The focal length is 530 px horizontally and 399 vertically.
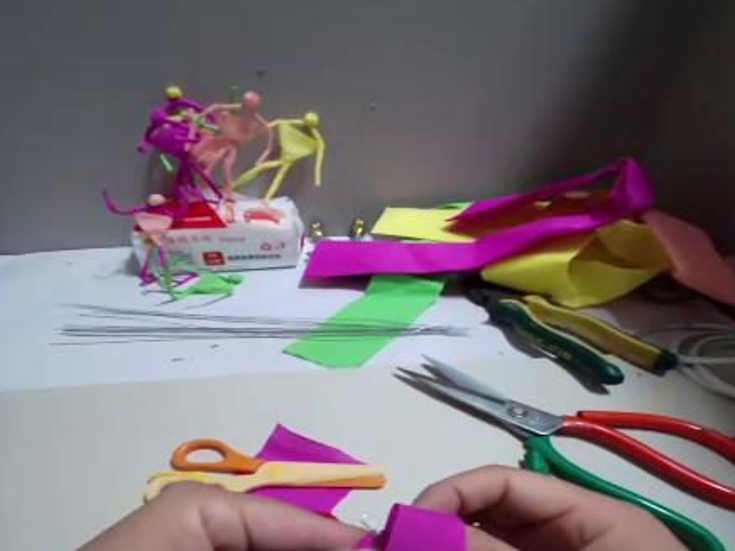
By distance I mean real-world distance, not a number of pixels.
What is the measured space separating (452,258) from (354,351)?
5.95 inches

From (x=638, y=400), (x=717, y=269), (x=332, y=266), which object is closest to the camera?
(x=638, y=400)

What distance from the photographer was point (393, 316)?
46.0cm

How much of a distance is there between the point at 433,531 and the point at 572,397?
0.225m

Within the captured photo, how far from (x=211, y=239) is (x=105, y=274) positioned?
0.136m

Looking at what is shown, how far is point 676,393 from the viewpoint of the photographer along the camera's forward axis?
352 mm

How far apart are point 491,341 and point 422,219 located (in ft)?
0.689

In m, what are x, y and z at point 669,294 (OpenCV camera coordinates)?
(0.258, 0.026, 0.491)

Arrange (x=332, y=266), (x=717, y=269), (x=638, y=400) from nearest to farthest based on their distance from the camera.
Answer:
(x=638, y=400), (x=717, y=269), (x=332, y=266)

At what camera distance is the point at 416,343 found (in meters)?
0.421

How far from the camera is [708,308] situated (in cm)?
46.7

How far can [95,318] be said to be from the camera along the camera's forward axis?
1.536 feet

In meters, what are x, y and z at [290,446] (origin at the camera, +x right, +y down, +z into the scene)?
(-0.046, 0.133, 0.288)

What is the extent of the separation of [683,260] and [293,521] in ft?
1.254

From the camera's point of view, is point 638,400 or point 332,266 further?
point 332,266

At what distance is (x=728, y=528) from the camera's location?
24.9 cm

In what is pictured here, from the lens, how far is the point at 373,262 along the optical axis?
1.651ft

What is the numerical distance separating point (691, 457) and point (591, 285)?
0.214 m

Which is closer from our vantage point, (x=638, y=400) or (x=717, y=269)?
(x=638, y=400)

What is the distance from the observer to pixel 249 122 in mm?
493

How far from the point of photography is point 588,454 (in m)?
0.293

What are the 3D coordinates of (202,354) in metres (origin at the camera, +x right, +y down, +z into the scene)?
(-0.133, 0.082, 0.404)

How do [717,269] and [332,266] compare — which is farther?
[332,266]
